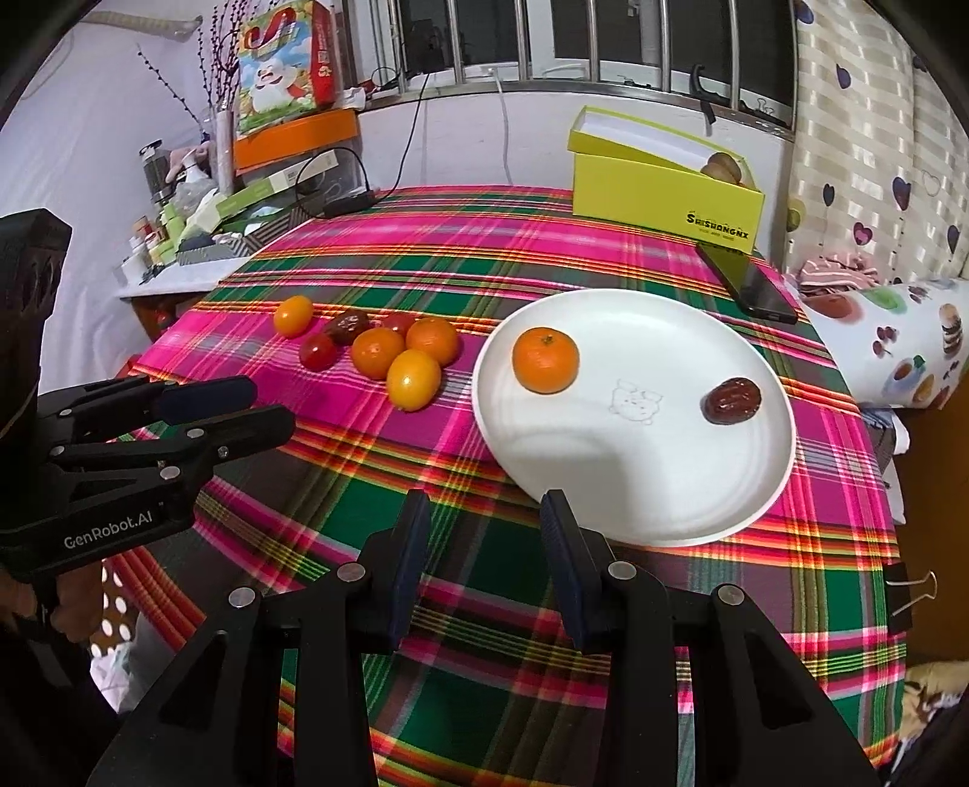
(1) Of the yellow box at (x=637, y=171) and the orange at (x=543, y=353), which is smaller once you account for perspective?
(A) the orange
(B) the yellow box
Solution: (A)
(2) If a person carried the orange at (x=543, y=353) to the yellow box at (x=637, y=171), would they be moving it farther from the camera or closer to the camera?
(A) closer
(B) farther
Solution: (B)
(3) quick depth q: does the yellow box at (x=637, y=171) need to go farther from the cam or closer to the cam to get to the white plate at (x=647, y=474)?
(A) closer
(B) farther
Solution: (A)
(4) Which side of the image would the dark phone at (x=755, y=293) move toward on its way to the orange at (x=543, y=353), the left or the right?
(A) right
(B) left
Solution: (B)
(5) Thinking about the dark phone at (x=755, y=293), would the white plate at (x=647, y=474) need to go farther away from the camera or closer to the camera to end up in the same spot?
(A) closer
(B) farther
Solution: (B)
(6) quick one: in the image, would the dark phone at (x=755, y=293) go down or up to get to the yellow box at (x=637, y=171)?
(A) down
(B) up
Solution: (B)
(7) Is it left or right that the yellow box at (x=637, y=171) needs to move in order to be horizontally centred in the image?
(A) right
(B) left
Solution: (B)
